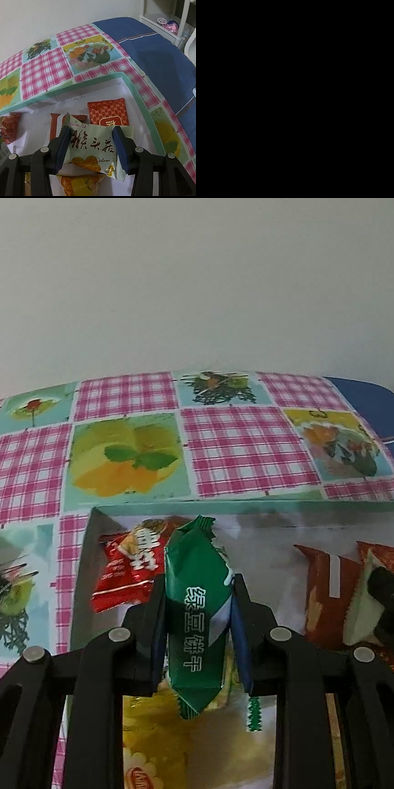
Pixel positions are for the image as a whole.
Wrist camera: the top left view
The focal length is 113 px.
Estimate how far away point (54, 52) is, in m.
0.269
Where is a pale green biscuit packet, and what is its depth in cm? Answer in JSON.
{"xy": [94, 149], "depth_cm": 10.4}
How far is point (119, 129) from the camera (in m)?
0.102
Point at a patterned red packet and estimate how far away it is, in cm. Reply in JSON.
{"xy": [107, 111], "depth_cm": 16.9}
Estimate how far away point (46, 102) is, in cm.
19.1
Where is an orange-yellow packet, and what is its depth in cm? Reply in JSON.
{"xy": [78, 189], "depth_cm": 9.7}
